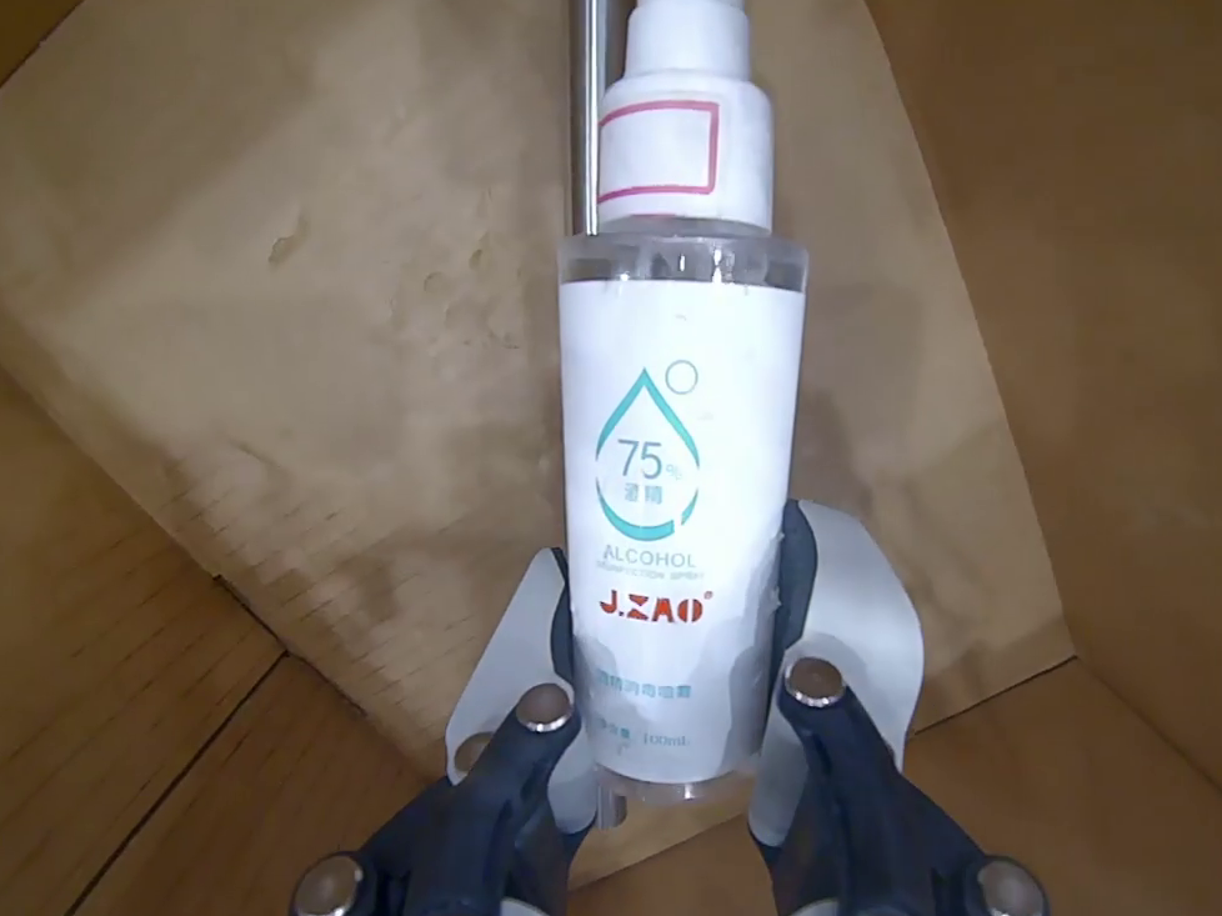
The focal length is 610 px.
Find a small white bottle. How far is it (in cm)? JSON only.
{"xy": [684, 299], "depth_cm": 8.3}
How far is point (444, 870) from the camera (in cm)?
6.6
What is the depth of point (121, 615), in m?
0.142
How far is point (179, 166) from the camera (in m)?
0.131
